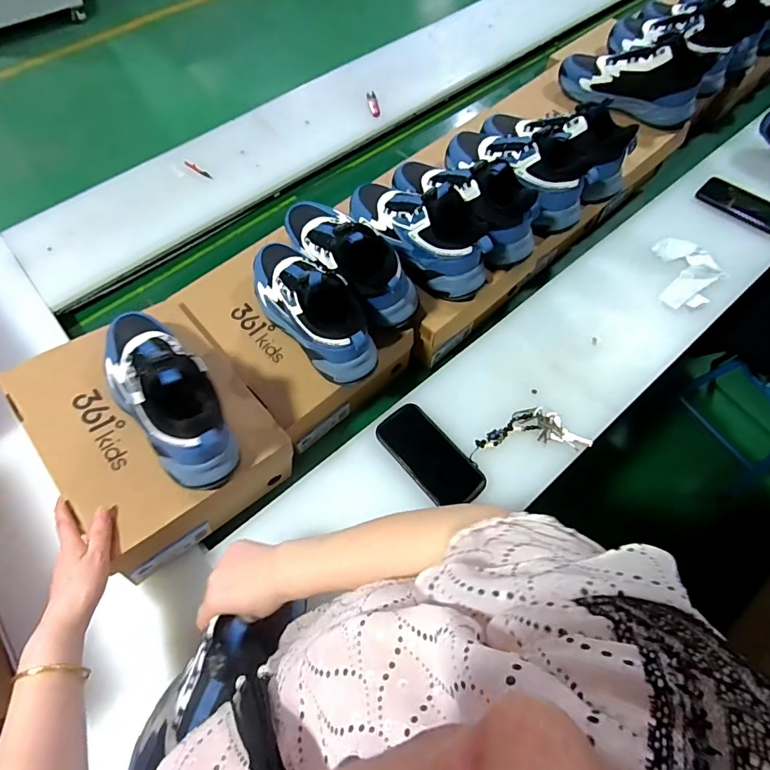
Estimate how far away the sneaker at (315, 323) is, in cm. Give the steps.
Edges: (259, 251), (373, 371)
Actual span parallel to the image plane ≈ 23.0 cm
Span in the image = √((373 − 259)² + (371 − 251)²) = 166 px
Focal length ≈ 460 px
Depth = focal length × actual span ÷ span in the image = 460 × 23.0 ÷ 166 = 63.7 cm
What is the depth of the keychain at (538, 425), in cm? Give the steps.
Edges: (475, 441), (592, 443)
Actual span parallel to the image plane ≈ 17.7 cm
Span in the image = √((592 − 475)² + (443 − 441)²) = 117 px
Depth = focal length × actual span ÷ span in the image = 460 × 17.7 ÷ 117 = 69.6 cm
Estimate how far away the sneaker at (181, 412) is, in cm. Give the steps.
Edges: (115, 319), (230, 479)
Actual span parallel to the image plane ≈ 23.1 cm
Span in the image = √((230 − 115)² + (479 − 319)²) = 197 px
Depth = focal length × actual span ÷ span in the image = 460 × 23.1 ÷ 197 = 53.9 cm
